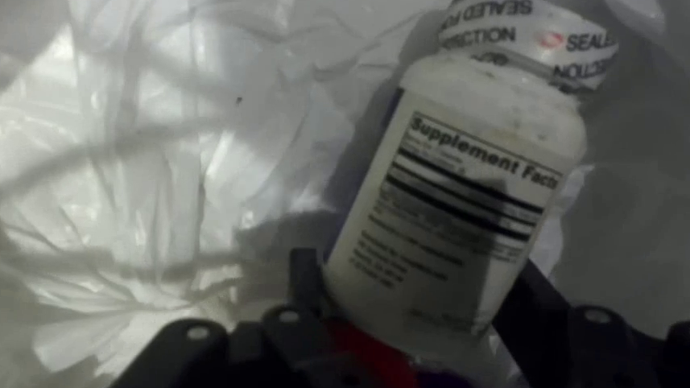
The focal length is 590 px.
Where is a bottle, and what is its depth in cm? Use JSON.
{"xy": [481, 149], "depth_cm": 12.8}
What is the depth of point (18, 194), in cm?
16.2
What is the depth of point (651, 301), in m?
0.195
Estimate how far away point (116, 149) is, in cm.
16.1
